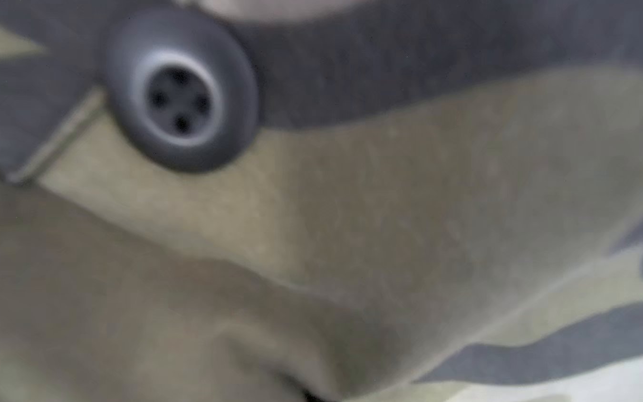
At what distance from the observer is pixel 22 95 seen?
51 millimetres

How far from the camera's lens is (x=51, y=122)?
0.173ft

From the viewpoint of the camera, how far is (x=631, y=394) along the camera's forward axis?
0.103 metres

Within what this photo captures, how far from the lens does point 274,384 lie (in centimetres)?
7.4
